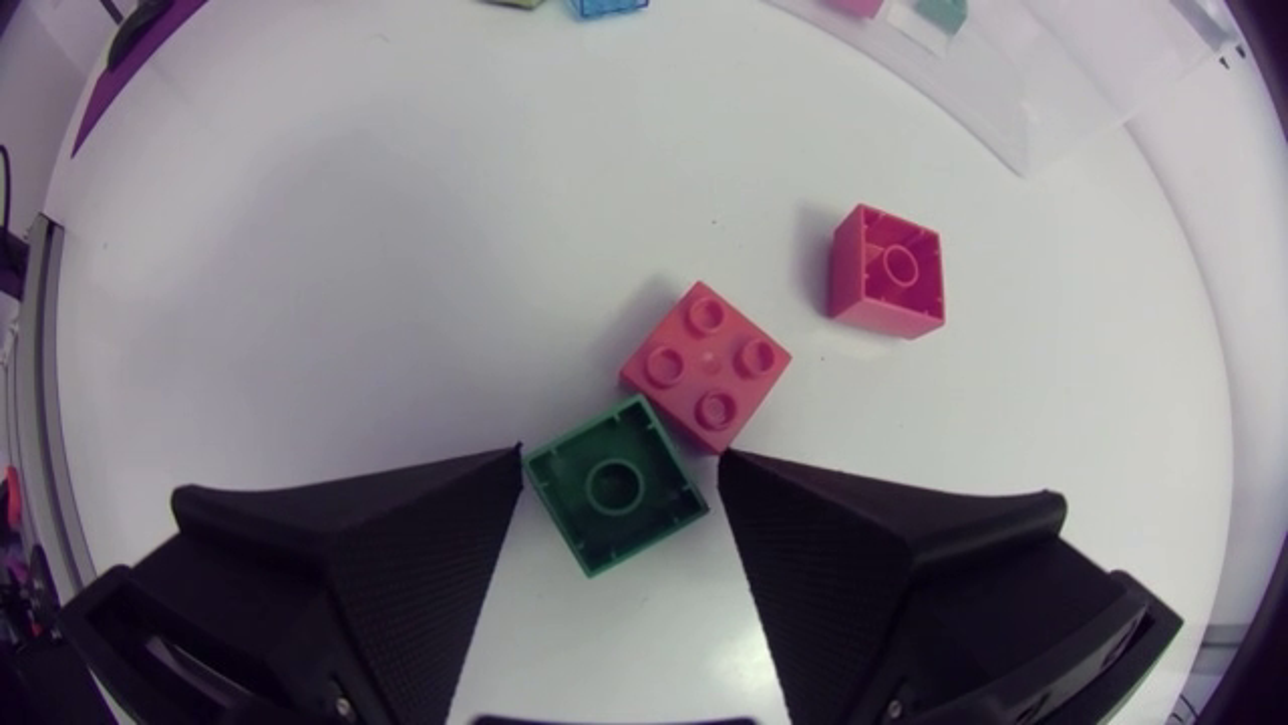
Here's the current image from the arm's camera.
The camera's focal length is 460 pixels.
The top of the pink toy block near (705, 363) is 22 millimetres above the work surface.
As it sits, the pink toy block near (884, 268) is 24 millimetres tall.
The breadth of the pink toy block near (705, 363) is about 31 millimetres.
